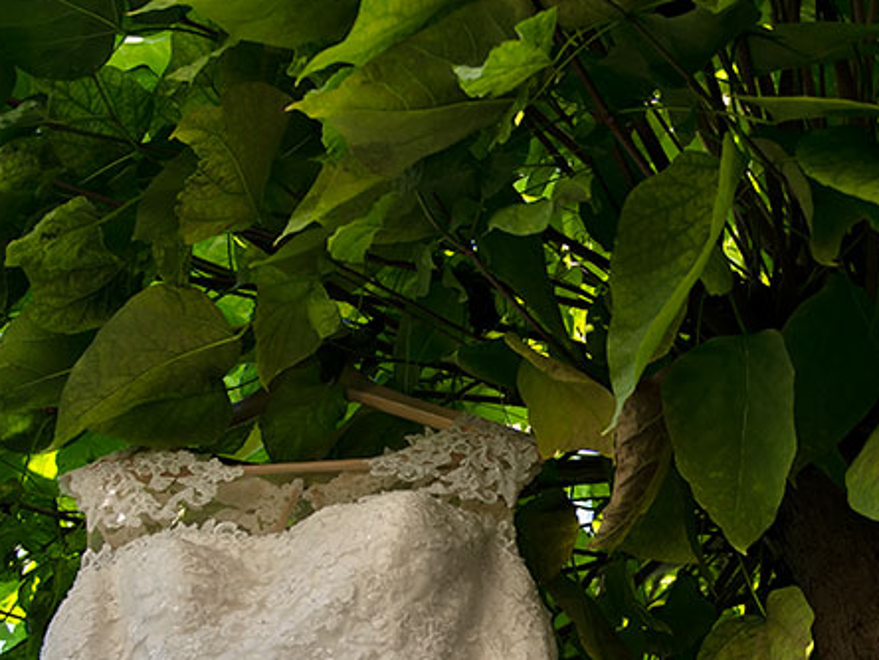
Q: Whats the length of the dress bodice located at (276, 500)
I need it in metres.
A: 0.47
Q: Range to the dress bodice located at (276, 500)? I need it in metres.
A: 1.92
